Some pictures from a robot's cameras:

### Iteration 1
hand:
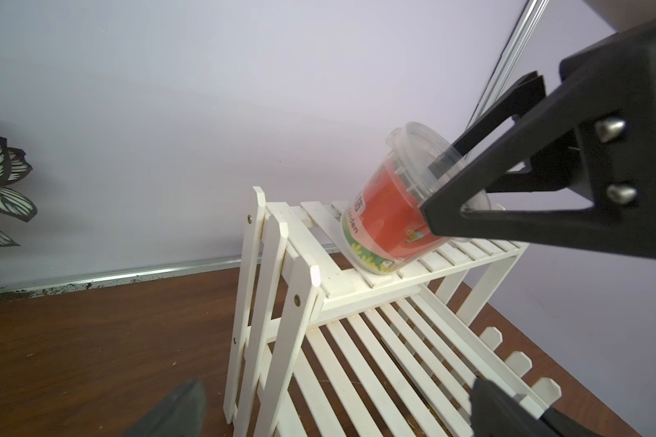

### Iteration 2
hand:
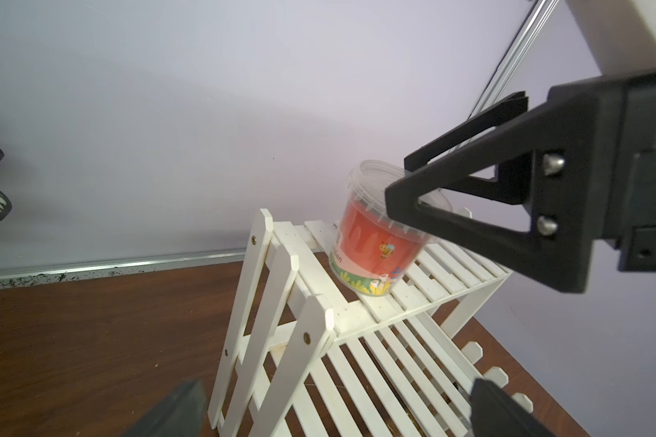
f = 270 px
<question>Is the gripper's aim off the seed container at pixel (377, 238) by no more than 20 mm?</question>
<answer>no</answer>
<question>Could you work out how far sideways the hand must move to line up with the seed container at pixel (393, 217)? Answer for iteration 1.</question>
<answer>34 mm right to line up with the seed container at pixel (393, 217).</answer>
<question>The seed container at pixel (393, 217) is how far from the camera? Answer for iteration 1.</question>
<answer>Depth: 141 mm.</answer>
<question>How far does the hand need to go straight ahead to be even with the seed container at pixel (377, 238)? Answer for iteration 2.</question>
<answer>I'd say 70 mm.</answer>
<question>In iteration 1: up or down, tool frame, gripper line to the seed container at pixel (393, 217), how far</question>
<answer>Looks like 31 mm up.</answer>
